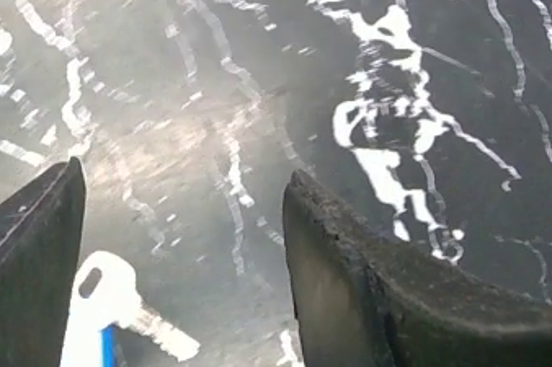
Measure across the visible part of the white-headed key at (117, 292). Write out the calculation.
Real size ≈ 4.8 cm
Opposite edges: (87, 257), (173, 356)
Size in the image = √((173 - 87)² + (356 - 257)²) = 131 px
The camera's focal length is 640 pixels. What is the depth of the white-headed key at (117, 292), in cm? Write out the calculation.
Distance = focal length · real size / size in the image = 640 · 4.8 / 131 = 23.5 cm
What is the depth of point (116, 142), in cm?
25.1
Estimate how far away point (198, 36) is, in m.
0.27
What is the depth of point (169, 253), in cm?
24.3
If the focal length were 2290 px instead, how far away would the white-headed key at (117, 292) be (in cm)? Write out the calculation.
Distance = focal length · real size / size in the image = 2290 · 4.8 / 131 = 83.9 cm
